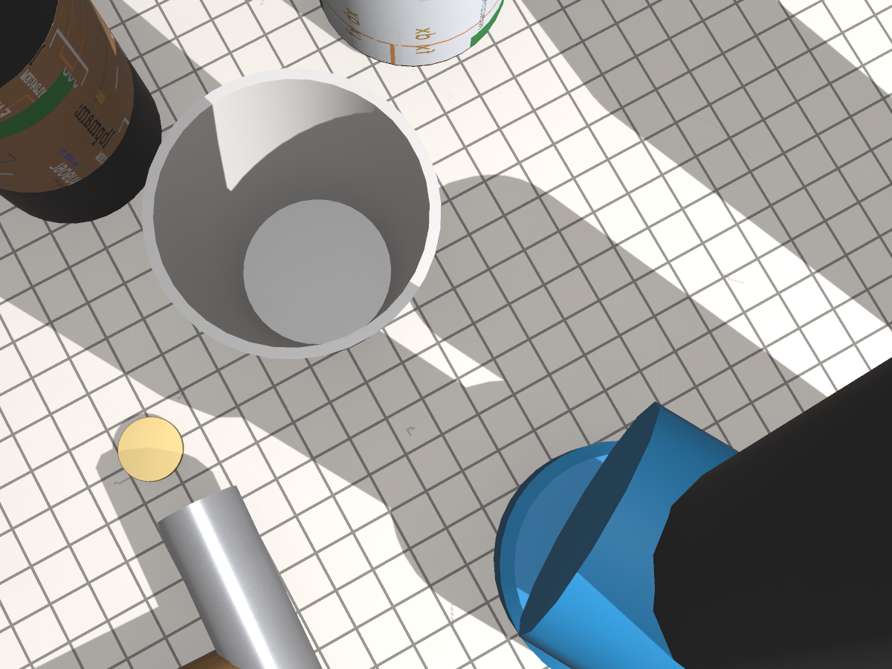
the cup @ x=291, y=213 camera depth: 15 inches
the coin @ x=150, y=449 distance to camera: 15 inches
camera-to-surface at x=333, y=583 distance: 15 inches
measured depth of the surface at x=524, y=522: 14 inches
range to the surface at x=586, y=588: 9 inches
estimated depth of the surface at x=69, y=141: 13 inches
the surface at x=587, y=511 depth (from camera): 10 inches
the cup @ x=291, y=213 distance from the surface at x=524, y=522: 5 inches
